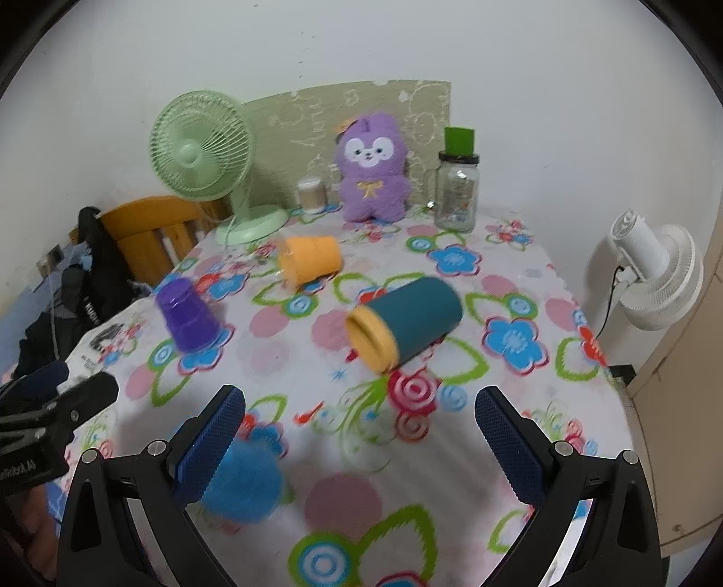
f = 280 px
Range to the orange cup at x=309, y=262?
a: 1.81 m
b: 0.35 m
c: 1.04 m
d: 0.60 m
Answer:
b
how far away is the purple plush toy at x=373, y=169 from the camera in this shot
a: 0.29 m
b: 0.18 m
c: 0.46 m
Answer:
c
Distance of the green fan at x=204, y=153 from the lens?
a: 0.17 m
b: 0.36 m
c: 0.08 m
d: 0.04 m
Answer:
b
depth check: the green lid at x=459, y=142 beyond the purple cup at x=190, y=316?
a: Yes
b: No
Answer:
a
Need depth of the flowered tablecloth at x=362, y=434 from the camera.
a: 0.15 m
b: 0.22 m
Answer:
b
If you measured straight from the point at x=209, y=167 to the orange cup at x=309, y=262 with a ruler, what would you get?
a: 0.27 m
b: 0.70 m
c: 0.43 m
Answer:
a
Is the point at x=449, y=260 or is the blue cup at x=246, y=483 the farther one from the camera?
a: the point at x=449, y=260
b: the blue cup at x=246, y=483
Answer:
a
At what distance from the camera does the point at x=259, y=230 appear?
a: 0.32 m
b: 0.52 m
Answer:
b
